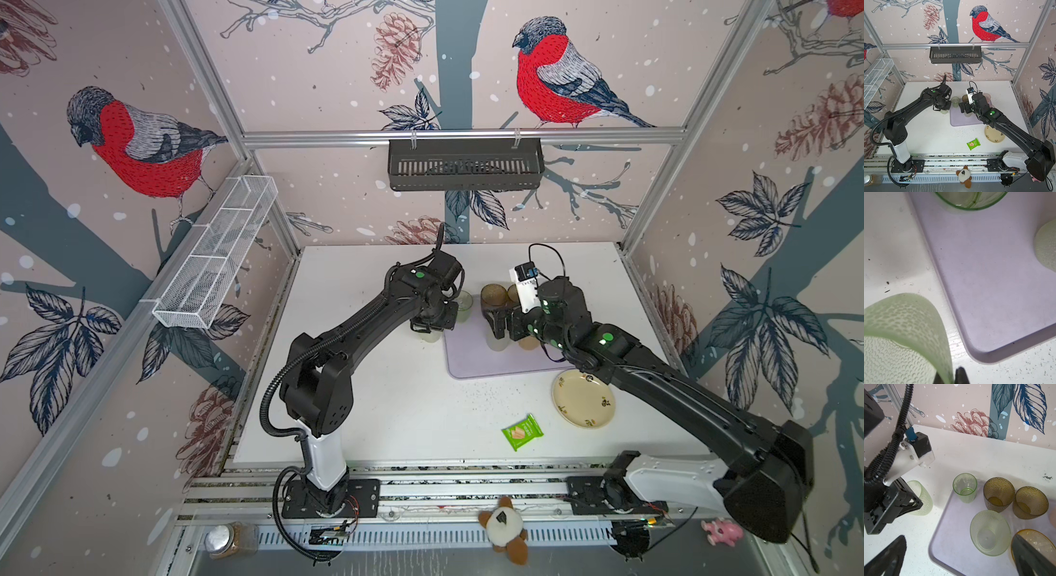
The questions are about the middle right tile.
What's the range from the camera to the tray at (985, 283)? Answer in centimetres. 22.7
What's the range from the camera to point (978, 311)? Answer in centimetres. 23.3
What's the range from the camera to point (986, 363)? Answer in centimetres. 23.6
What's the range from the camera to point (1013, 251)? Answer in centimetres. 22.3
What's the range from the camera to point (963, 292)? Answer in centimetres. 22.4
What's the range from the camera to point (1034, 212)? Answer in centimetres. 21.7
